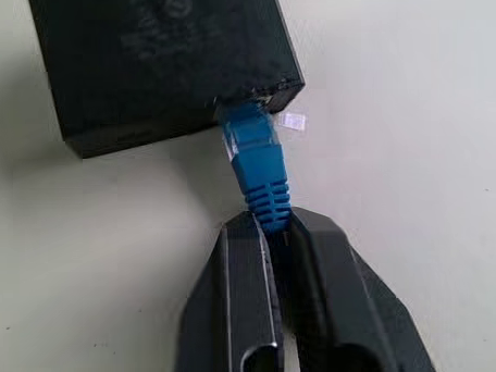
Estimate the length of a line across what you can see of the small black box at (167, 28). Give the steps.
Actual span ≈ 5.0 cm
Opposite edges: (43, 59), (277, 2)
Apparent span = √((277 - 43)² + (59 - 2)²) = 241 px
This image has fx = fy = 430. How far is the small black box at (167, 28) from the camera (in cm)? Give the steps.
Distance from the camera = focal length × actual span / apparent span = 430 × 5.0 / 241 = 8.9 cm
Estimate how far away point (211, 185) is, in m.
0.10
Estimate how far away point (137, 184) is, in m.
0.10
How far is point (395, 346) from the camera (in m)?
0.06
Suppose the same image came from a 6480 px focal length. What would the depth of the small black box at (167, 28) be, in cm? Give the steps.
Distance from the camera = focal length × actual span / apparent span = 6480 × 5.0 / 241 = 134.4 cm
